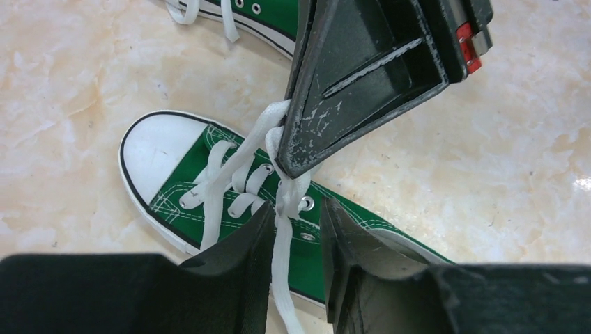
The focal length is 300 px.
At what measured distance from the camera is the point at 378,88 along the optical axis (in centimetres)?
13.7

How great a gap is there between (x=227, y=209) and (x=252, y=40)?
0.626ft

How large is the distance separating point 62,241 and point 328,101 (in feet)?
0.742

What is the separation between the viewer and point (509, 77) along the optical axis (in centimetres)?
31.1

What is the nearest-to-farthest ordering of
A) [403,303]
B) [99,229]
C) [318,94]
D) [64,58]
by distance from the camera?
[403,303]
[318,94]
[99,229]
[64,58]

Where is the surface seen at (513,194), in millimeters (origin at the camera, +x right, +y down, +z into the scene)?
(188, 24, 263)

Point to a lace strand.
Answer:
(282, 257)

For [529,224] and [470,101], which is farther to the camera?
[470,101]

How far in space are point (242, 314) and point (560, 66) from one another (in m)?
0.415

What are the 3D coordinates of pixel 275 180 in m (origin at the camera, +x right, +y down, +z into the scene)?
(-0.016, 0.009, 0.192)

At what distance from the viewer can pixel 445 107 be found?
0.957ft

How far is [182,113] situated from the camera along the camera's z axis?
22.8 cm

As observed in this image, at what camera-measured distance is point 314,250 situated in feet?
0.633

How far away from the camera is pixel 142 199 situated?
20.6cm

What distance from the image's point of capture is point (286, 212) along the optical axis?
0.152 m

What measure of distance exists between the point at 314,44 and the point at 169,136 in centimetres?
13.7

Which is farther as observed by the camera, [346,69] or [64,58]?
[64,58]

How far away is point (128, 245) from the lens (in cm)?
22.4

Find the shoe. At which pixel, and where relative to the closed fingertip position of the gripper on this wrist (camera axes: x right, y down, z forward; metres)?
[209, 187], offset (-0.057, -0.007, 0.039)
